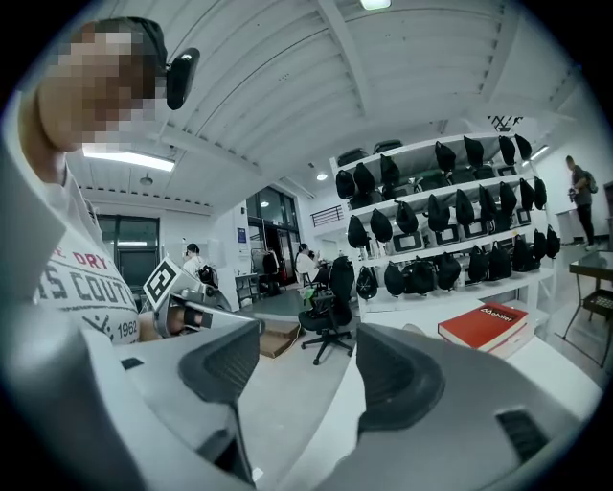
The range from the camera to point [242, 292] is 345 cm.
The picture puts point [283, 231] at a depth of 545 cm.
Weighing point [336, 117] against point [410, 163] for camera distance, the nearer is point [410, 163].
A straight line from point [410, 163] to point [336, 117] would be 116 cm long.
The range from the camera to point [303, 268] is 250 cm.
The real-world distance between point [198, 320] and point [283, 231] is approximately 540 cm.
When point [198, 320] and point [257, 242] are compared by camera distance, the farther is point [257, 242].
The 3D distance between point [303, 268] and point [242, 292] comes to 198 cm.
